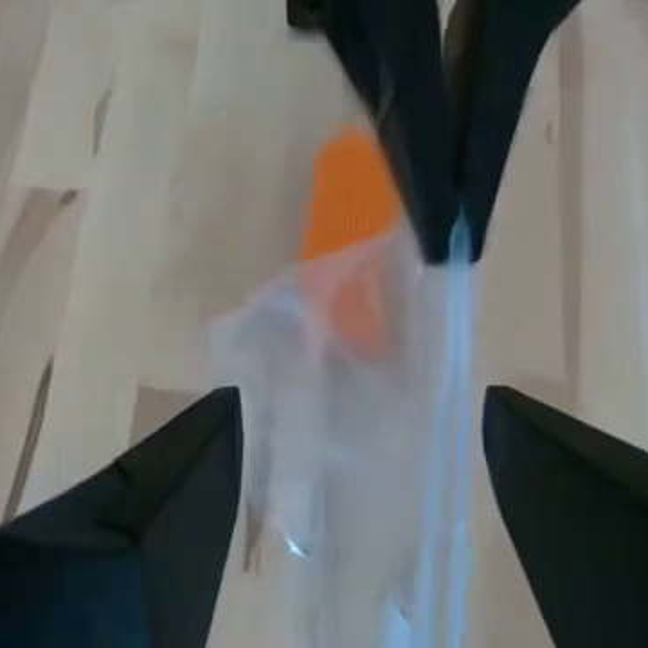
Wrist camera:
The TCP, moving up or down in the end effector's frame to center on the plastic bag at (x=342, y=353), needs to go 6.6 cm down.
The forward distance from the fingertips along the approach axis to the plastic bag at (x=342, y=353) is 18.2 cm.
